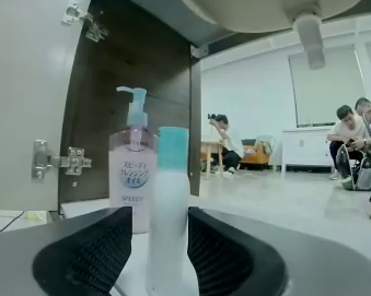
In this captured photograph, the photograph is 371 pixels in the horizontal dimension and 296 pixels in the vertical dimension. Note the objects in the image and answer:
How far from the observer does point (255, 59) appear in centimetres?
367.5

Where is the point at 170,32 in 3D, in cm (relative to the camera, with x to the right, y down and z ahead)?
(-4.0, -38.3, 46.8)

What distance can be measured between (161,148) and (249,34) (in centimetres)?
56.6

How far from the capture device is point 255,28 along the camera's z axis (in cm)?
31.8

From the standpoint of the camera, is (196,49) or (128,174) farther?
(196,49)

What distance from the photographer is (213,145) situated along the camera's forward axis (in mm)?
2047

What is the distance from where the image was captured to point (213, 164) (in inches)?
105.03

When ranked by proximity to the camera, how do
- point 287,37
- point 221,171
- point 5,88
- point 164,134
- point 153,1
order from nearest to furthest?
point 164,134, point 5,88, point 153,1, point 221,171, point 287,37

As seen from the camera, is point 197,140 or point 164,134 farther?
point 197,140

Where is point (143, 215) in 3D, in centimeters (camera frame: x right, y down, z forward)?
(-5.0, 8.7, 19.9)

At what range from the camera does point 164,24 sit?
446 millimetres

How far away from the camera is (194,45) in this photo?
1.851 feet

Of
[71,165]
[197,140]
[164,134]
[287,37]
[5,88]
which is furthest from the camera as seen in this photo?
[287,37]

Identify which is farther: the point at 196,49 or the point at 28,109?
the point at 196,49

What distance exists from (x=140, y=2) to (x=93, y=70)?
27.4cm

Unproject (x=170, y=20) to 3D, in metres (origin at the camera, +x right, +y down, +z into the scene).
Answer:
(-0.036, -0.408, 0.436)

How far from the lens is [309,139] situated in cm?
262.7

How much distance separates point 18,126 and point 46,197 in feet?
0.40

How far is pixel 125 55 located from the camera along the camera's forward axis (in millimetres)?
339

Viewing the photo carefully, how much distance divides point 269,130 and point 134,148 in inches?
154.28

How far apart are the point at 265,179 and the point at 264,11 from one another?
7.422ft

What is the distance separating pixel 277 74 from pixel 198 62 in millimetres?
3746

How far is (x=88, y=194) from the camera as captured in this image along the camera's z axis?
0.28 m
